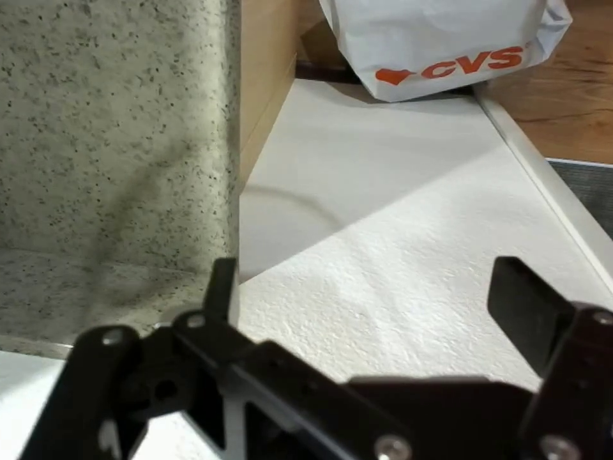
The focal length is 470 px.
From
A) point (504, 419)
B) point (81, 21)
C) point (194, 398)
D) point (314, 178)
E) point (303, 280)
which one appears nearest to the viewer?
point (504, 419)

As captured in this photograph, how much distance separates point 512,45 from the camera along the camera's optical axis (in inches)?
33.59

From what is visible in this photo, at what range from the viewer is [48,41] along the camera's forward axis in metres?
0.32

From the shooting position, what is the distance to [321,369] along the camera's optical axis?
365mm

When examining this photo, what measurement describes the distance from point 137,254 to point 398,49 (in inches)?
25.25

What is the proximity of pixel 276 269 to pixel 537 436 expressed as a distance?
0.40 m

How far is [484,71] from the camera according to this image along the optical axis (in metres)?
0.91

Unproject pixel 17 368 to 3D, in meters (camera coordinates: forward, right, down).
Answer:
(0.336, -0.214, 0.103)

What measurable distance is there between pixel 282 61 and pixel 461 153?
14.16 inches

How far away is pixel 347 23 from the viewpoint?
82.9 cm

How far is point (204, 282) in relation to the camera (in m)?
0.41

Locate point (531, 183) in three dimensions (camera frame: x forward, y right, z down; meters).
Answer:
(0.694, 0.322, -0.067)

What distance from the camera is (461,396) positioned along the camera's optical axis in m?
0.10

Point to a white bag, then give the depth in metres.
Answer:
[437, 31], 0.822 metres

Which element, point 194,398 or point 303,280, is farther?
point 303,280

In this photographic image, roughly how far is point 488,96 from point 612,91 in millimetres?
294

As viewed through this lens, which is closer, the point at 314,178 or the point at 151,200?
the point at 151,200

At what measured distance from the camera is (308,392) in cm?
8.5
